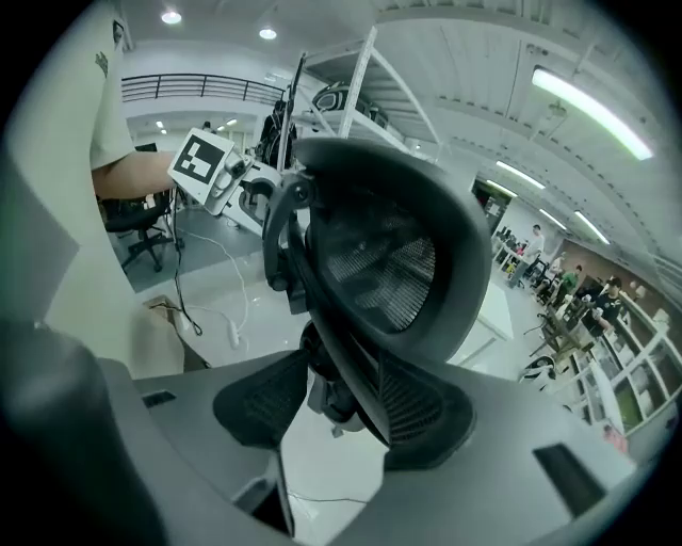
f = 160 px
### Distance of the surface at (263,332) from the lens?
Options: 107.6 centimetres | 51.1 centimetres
107.6 centimetres

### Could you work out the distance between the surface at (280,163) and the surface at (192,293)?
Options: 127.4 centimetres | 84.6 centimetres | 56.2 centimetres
127.4 centimetres

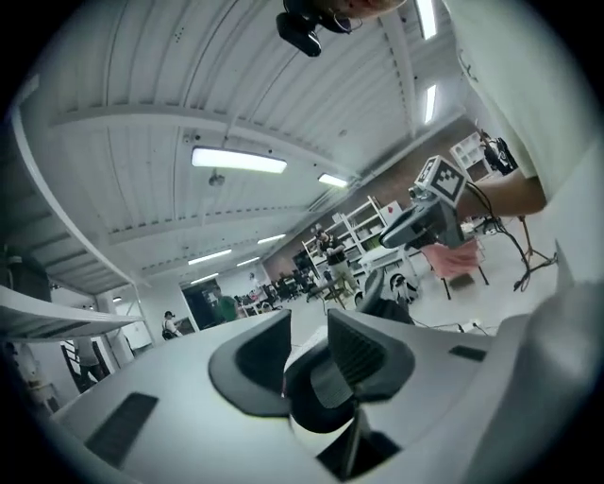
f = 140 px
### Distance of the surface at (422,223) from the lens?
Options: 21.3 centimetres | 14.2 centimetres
21.3 centimetres

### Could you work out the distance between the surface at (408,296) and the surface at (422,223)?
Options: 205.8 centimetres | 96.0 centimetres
205.8 centimetres

